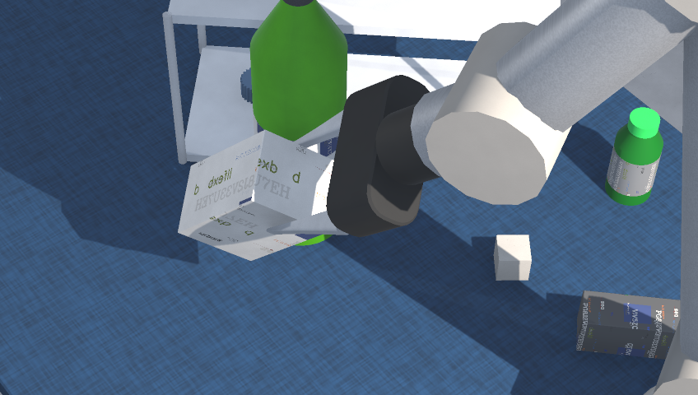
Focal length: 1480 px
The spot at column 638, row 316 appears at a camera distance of 4.5 feet.
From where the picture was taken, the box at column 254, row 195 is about 4.1 feet away.
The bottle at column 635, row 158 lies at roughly 4.8 feet from the camera.
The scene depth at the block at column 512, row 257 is 4.7 feet.
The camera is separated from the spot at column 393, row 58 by 5.4 feet.
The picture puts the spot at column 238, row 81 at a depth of 5.3 feet.
